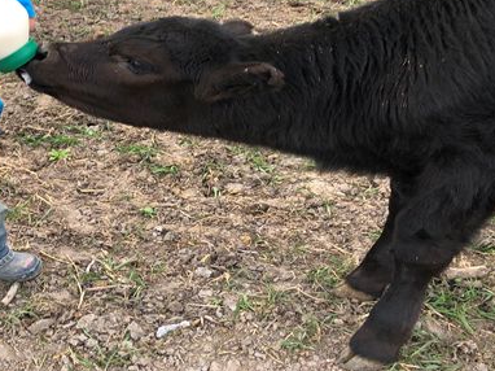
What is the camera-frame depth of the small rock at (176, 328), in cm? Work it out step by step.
Opposite edges: (154, 335), (191, 320)
Real size across the line of sight ≈ 14.4 cm
Size in pixels = √((191 - 154)² + (335 - 320)²) = 40 px
Focal length ≈ 810 px
Depth = focal length · real size / size in pixels = 810 · 14.4 / 40 = 291.6 cm
